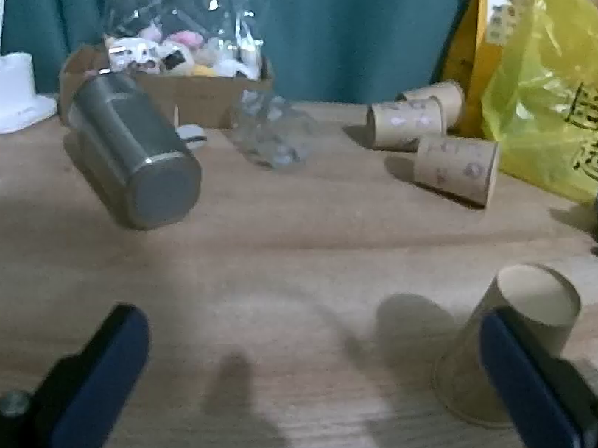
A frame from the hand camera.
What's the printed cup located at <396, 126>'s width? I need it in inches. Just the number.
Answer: 2.3
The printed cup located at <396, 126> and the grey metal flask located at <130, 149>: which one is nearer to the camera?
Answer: grey metal flask
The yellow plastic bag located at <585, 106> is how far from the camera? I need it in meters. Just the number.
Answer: 0.492
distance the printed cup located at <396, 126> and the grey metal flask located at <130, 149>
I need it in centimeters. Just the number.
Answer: 31.0
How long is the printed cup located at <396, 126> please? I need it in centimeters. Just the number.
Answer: 9.3
